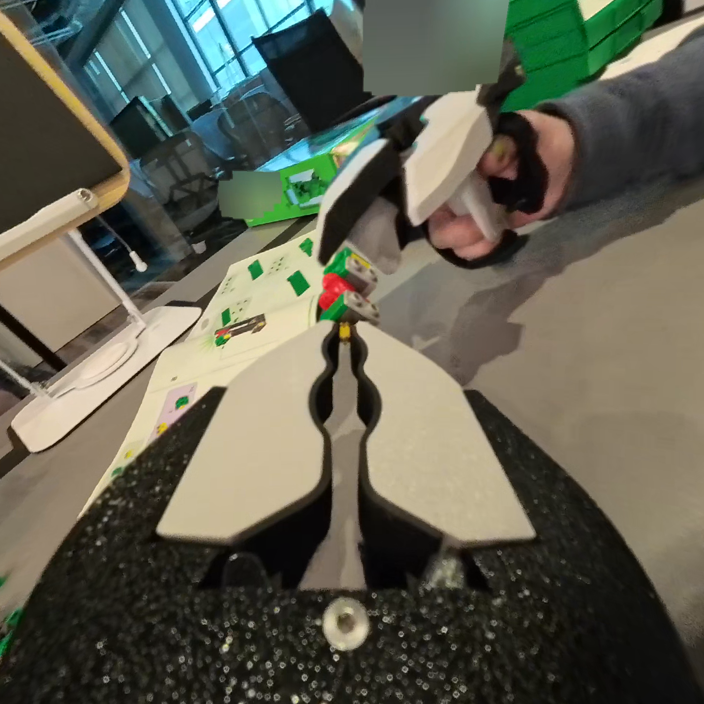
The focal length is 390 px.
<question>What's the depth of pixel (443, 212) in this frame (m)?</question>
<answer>0.237 m</answer>
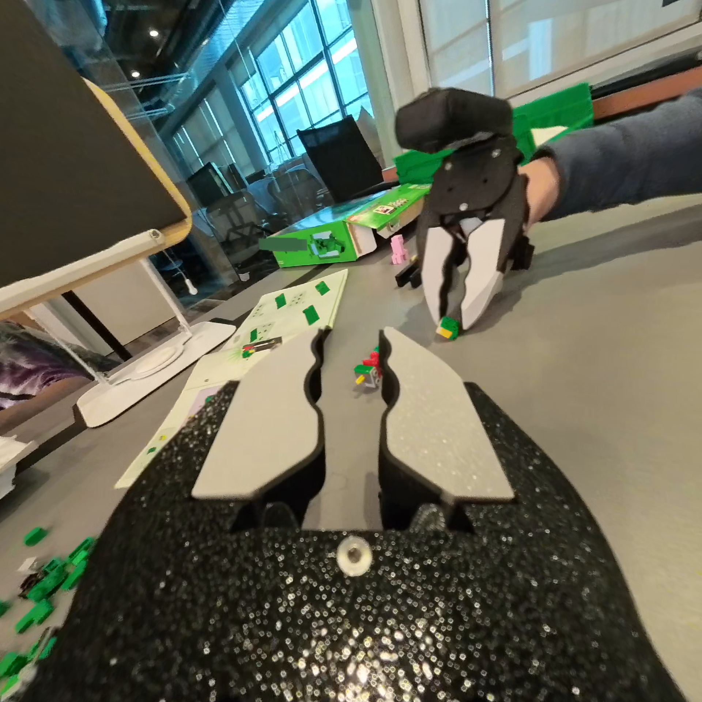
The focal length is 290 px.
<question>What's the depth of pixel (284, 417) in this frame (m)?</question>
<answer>0.081 m</answer>
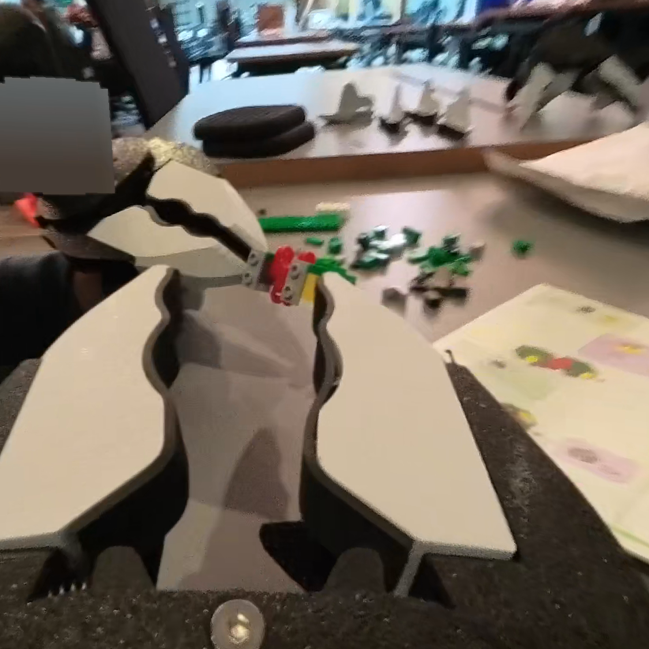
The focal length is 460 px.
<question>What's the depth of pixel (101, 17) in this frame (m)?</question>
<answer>0.779 m</answer>
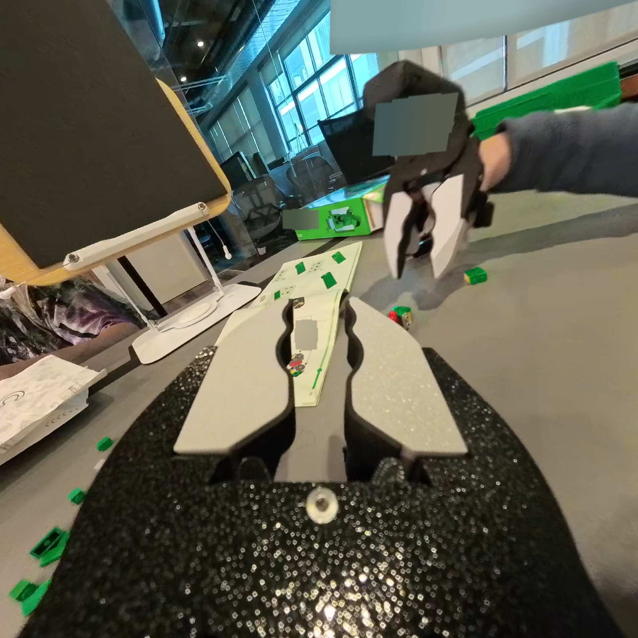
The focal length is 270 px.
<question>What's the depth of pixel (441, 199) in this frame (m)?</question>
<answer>0.254 m</answer>
